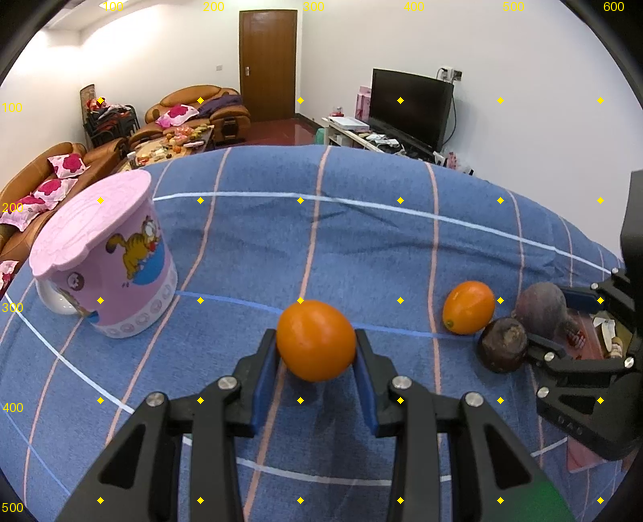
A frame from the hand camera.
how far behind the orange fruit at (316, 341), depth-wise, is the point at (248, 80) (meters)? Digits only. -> 2.711
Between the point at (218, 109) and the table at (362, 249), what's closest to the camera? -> table at (362, 249)
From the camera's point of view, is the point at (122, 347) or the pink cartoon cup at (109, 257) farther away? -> point at (122, 347)
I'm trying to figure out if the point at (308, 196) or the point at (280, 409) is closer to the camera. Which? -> point at (280, 409)
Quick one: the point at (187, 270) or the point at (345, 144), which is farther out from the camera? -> point at (345, 144)
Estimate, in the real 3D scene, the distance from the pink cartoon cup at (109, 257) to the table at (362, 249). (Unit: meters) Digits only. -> 0.161
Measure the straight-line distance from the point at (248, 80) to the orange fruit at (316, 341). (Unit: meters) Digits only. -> 4.171
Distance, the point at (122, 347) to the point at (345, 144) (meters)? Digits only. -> 1.963
